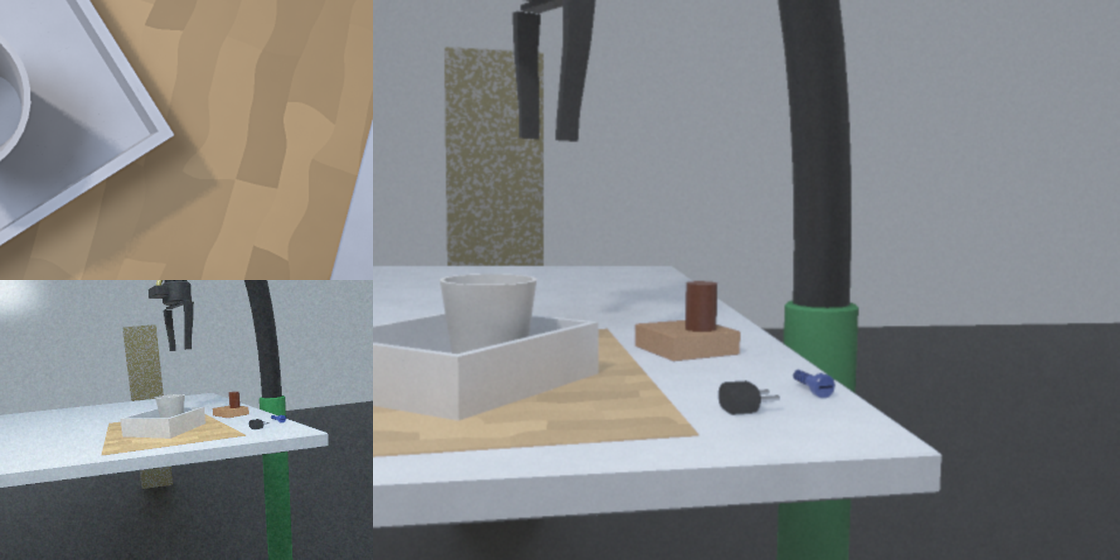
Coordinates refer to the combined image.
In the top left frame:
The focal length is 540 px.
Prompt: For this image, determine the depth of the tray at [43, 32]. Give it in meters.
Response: 0.325 meters

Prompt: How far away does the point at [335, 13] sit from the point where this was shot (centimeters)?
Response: 36.1 centimeters

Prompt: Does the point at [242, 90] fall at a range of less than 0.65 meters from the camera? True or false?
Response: True

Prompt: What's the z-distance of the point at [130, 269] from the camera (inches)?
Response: 13.2 inches

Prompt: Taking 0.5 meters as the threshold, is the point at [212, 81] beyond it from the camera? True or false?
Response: False

